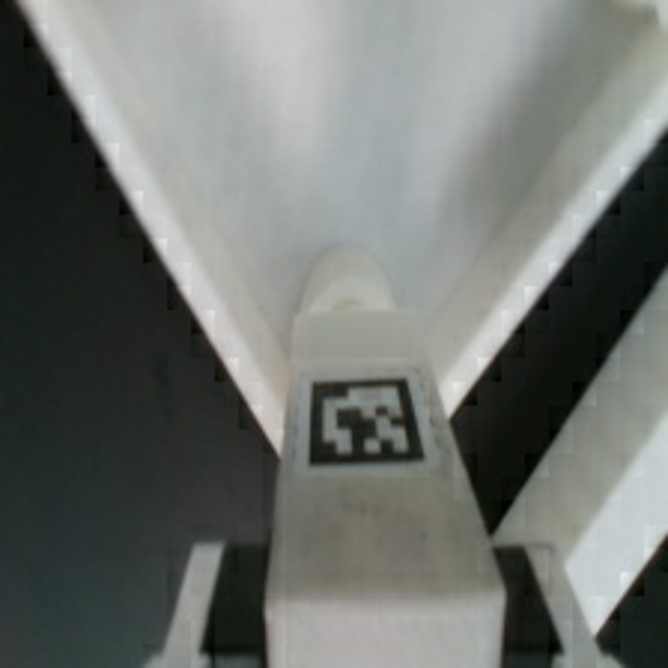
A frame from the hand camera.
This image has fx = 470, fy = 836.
Operator: How distant is pixel 305,219 from pixel 562,374, in cm? Digits only.
Robot: 9.7
Operator: Where along the depth axis is pixel 305,219, counting from the camera, in cm? Digits only.
Robot: 15.6
Operator: What's the z-distance of pixel 180,266 from the camera, in cm? Digits only.
Robot: 13.4
